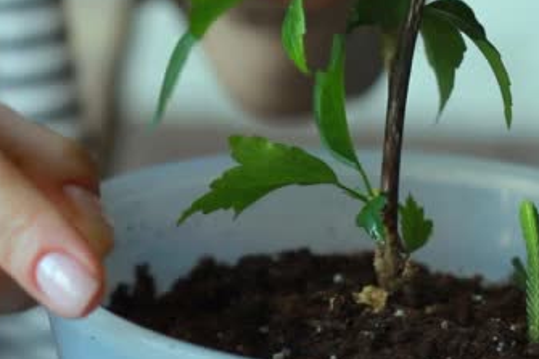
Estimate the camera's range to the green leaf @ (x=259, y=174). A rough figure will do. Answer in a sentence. The photo places the green leaf @ (x=259, y=174) at a depth of 45 cm.
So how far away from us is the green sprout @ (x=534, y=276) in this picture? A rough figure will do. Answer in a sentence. The scene depth at the green sprout @ (x=534, y=276) is 45 cm.
